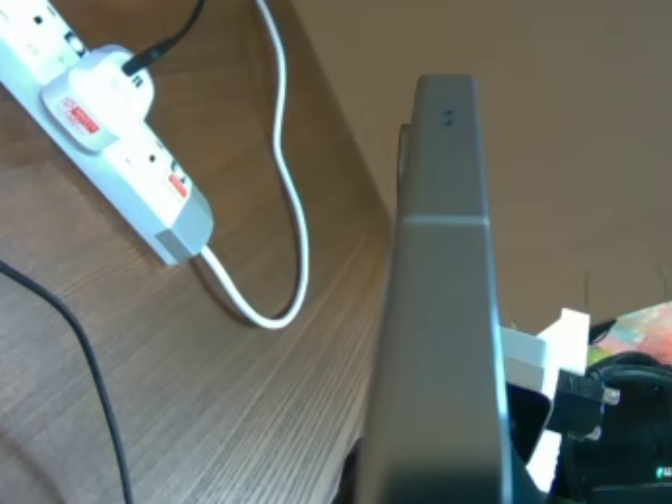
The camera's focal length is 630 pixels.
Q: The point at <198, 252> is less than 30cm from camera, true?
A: no
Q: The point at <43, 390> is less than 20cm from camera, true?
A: no
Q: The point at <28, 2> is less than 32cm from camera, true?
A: no
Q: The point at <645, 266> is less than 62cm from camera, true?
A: no
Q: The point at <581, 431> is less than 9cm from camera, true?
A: no
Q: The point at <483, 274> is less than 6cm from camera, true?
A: no
